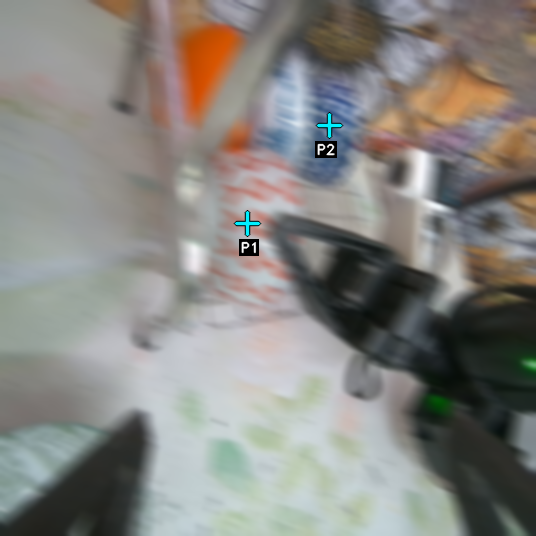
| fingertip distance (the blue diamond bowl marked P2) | 27 cm |
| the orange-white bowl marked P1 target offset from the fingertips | 3 cm left; 2 cm up; 11 cm forward |
